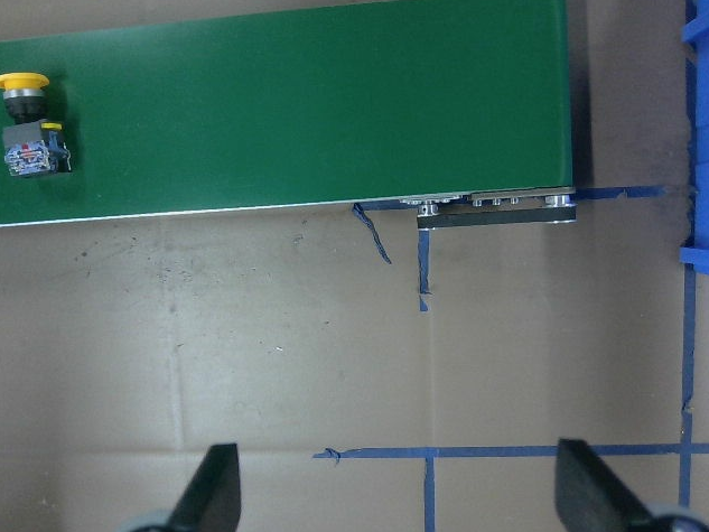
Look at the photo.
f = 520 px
Input: Let me know the depth of the spot at 326,381. Measure in cm. Leave out the unit.
Output: 50.5
Input: distance the spot at 220,438 and the spot at 379,83
Measure in cm. Leave out the unit.
Output: 36.7
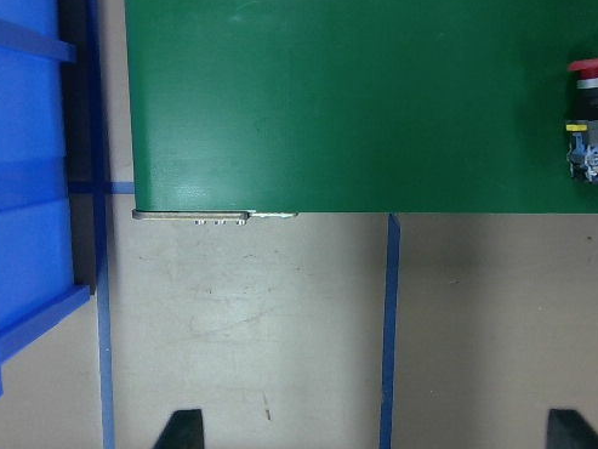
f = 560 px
Input: Let me know the depth of the spot at 476,43. Measure in cm. Leave out the unit.
Output: 36.2
Input: distance the spot at 200,215 and the spot at 476,43
Measure in cm. Leave out the unit.
Output: 21.7
